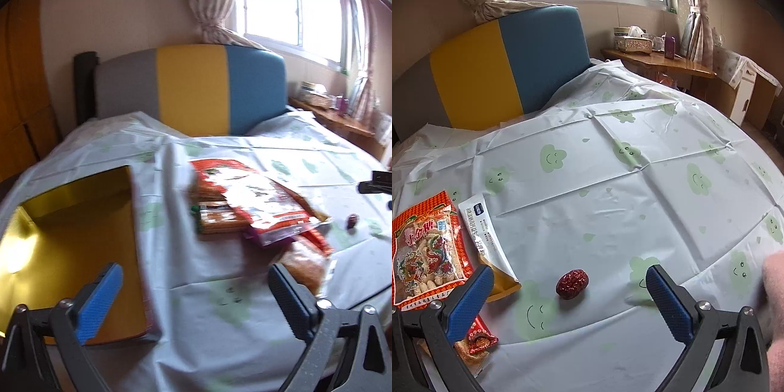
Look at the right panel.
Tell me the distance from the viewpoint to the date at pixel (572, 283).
Looks like 15.9 centimeters.
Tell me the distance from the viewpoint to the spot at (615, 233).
Looks like 21.1 centimeters.
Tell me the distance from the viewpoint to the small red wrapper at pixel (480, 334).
Looks like 12.3 centimeters.
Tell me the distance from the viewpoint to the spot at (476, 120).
Looks like 73.5 centimeters.
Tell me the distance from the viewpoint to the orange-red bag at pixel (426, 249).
Looks like 16.4 centimeters.
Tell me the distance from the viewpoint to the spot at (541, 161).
Looks like 29.4 centimeters.
